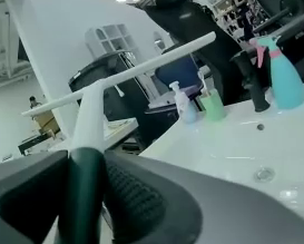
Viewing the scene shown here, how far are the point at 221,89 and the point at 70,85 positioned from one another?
1.424 meters

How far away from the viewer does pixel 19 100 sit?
336.5 centimetres

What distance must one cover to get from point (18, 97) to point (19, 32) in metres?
2.853

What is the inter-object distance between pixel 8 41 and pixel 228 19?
621.8 centimetres

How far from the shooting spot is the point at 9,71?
2.888 metres

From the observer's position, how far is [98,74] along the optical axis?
1.399 meters

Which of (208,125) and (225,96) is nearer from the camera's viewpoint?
(208,125)

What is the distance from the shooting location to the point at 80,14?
8.429 ft

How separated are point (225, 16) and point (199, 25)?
5485mm

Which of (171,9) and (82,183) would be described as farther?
(171,9)

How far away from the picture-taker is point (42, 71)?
1.378 m

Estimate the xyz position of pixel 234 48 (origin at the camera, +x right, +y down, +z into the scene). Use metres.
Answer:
(0.463, -0.357, 0.871)

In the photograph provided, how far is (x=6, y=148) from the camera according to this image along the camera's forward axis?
309.6 cm

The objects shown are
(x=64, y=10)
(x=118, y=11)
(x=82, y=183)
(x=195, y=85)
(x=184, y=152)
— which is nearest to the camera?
(x=82, y=183)

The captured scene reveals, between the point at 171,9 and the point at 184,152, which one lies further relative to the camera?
the point at 171,9

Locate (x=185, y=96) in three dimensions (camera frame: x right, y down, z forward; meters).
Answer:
(0.126, -0.091, 0.654)

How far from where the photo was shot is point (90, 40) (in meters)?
2.588

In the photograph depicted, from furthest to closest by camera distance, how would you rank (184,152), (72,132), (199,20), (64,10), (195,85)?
1. (64,10)
2. (72,132)
3. (195,85)
4. (199,20)
5. (184,152)

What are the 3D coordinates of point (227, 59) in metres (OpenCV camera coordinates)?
(0.349, -0.253, 0.740)

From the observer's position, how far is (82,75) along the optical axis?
1419 mm

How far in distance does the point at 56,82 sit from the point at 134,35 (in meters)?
2.536

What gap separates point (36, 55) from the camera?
132.4 cm

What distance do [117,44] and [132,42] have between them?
0.445m
